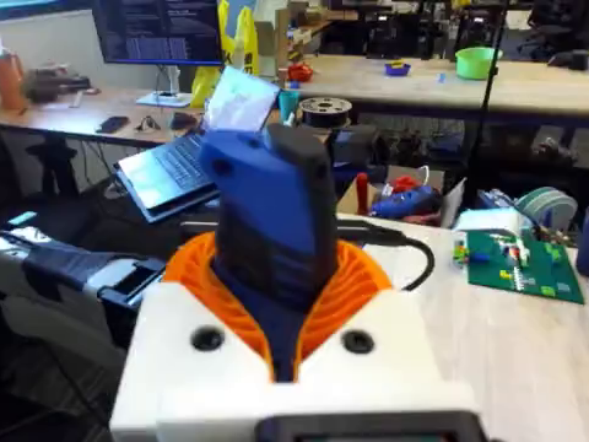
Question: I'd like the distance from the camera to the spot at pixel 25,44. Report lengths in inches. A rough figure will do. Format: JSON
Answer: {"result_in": 90}

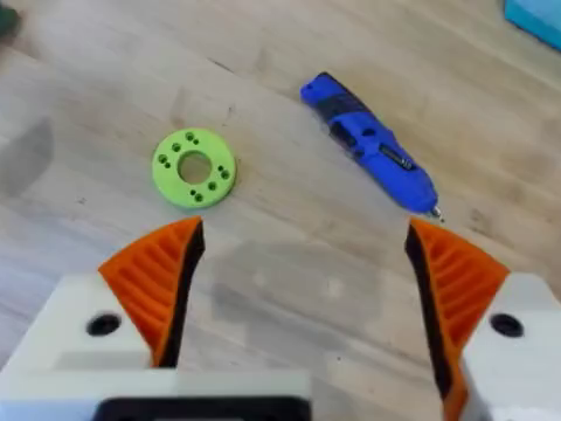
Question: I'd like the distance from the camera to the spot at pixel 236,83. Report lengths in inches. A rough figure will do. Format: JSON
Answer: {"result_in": 20}

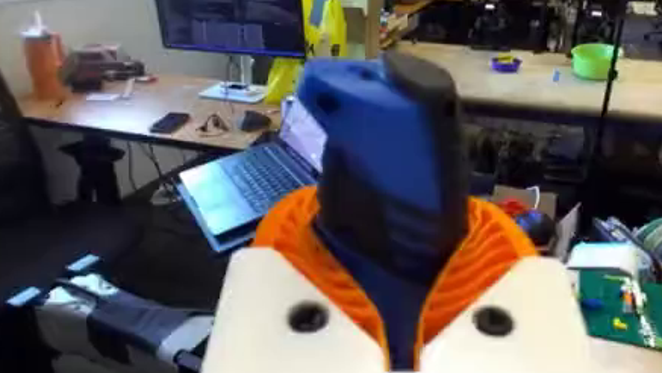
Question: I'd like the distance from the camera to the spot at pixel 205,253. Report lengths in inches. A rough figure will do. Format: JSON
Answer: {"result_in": 106}

